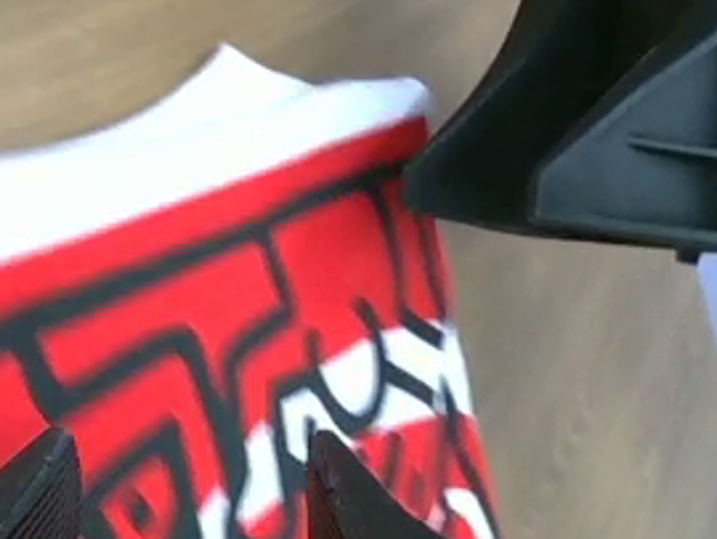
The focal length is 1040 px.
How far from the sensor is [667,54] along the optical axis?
28.1 centimetres

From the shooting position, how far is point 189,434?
23.6 cm

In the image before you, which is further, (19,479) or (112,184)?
(112,184)

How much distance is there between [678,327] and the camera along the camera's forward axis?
67.1 cm

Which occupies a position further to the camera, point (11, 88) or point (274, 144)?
point (274, 144)

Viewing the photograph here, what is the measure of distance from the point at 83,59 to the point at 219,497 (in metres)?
0.112

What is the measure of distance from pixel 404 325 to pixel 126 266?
0.118 meters

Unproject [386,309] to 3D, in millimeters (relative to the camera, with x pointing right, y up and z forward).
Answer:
(8, -12, 317)

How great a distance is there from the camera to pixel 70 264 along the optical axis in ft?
0.697

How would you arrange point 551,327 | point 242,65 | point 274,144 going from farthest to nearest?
1. point 551,327
2. point 242,65
3. point 274,144

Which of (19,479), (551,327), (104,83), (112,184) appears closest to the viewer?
(19,479)

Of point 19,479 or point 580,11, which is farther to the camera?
point 580,11

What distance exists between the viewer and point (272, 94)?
1.031ft

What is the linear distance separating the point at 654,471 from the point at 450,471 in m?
0.299

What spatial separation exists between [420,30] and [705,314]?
0.396 meters

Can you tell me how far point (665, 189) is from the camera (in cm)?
28.3

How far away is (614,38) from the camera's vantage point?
33.9 cm

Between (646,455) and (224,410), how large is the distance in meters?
0.393

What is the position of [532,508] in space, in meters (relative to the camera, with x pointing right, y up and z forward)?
(0.072, -0.101, 0.444)

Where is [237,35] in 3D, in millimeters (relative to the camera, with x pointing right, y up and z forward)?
(-37, 70, 313)

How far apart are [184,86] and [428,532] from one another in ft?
0.675

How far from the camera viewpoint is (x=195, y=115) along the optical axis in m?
0.280

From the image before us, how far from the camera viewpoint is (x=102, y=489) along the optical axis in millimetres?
211
